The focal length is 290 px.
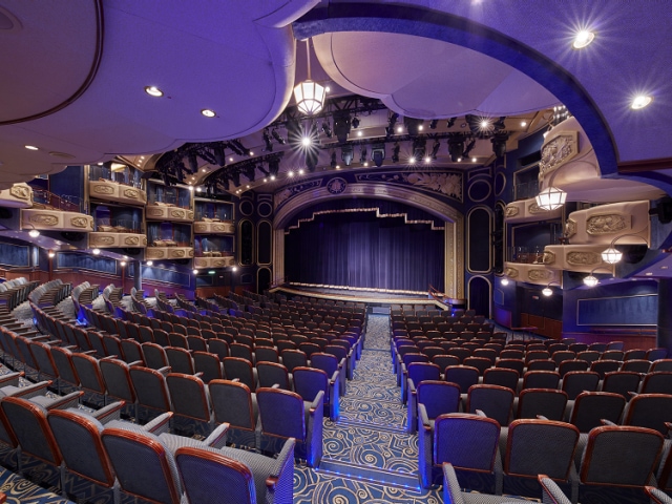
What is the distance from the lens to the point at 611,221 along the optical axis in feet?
24.3

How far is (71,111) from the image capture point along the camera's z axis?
115 inches

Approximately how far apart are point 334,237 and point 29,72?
759 inches

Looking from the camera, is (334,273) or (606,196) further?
(334,273)

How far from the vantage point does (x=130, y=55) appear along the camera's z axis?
211 cm

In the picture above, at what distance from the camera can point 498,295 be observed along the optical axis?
14.0m

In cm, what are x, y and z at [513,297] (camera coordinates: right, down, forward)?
(781, 200, 1283)

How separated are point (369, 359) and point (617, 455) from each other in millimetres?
5645

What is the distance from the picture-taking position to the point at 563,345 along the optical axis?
6.80m

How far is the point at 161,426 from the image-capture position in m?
2.78

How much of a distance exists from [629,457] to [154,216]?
60.2ft

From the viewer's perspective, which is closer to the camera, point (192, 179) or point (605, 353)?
point (605, 353)

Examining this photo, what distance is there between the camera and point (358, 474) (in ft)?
10.2

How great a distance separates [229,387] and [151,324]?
5596 millimetres

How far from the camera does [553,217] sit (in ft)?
35.8

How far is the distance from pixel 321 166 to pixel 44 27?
49.2 ft

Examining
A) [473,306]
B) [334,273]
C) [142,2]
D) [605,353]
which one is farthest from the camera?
[334,273]

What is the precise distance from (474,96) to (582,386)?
4.46m

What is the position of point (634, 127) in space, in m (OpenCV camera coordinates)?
(2.80, -1.17, 2.74)

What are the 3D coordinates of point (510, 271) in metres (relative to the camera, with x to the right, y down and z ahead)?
(6.93, 0.77, 11.58)

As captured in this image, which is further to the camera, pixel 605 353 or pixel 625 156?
pixel 605 353

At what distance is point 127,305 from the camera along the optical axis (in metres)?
13.3

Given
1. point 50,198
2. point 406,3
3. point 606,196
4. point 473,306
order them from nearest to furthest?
1. point 406,3
2. point 606,196
3. point 50,198
4. point 473,306
